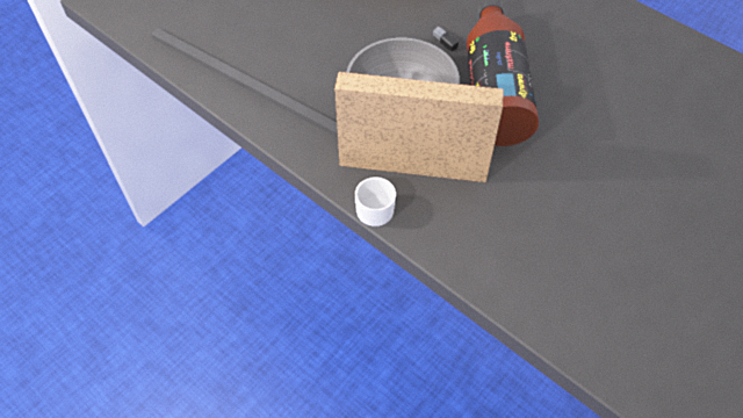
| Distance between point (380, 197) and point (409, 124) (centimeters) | 9.4 |
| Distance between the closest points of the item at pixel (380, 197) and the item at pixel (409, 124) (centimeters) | 3.3 |
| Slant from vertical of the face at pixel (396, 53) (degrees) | 21 |
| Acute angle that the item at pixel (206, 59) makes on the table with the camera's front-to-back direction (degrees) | 56 |
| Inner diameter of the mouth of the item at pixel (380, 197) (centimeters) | 4.0 |
